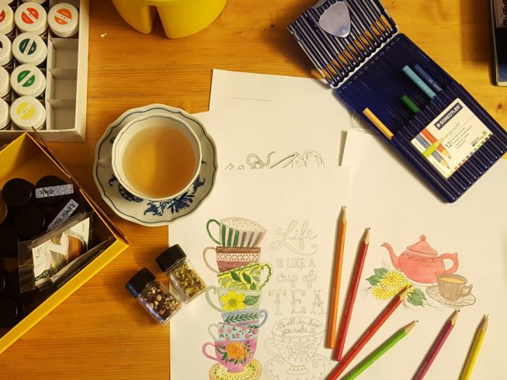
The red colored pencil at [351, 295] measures 8mm across.
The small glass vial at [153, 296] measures 34mm across.
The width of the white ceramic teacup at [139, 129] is 103mm.
